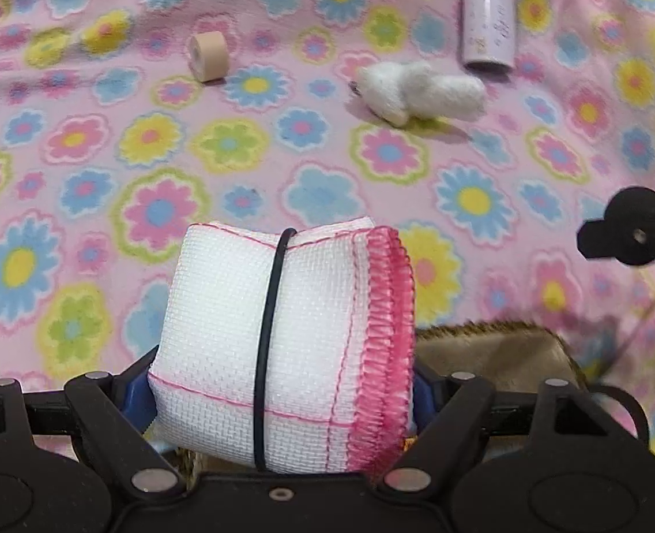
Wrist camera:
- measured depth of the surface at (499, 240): 12 inches
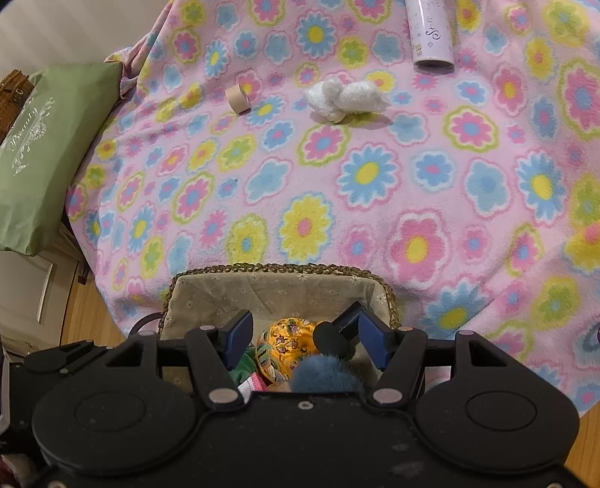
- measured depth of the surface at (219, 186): 14 inches
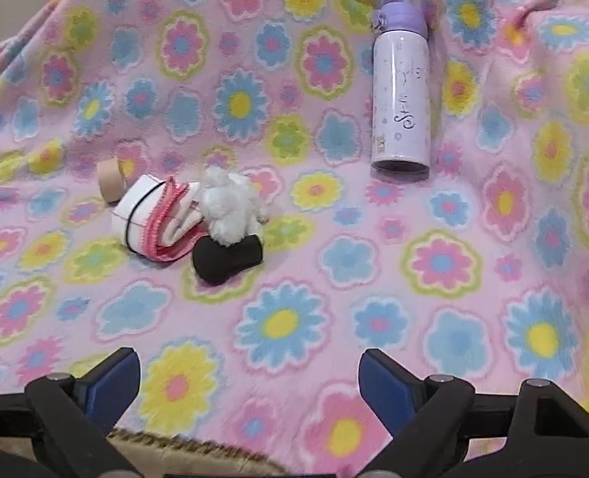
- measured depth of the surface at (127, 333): 12 inches
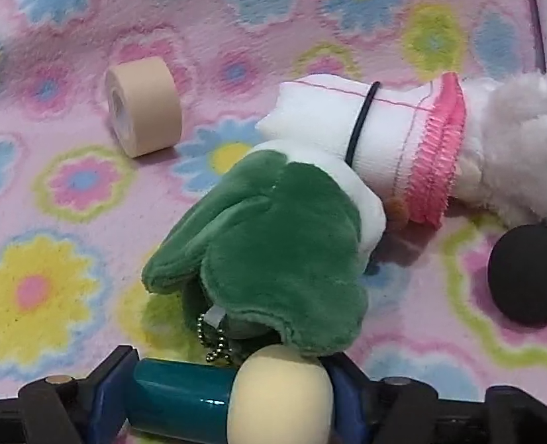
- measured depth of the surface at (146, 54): 11 inches
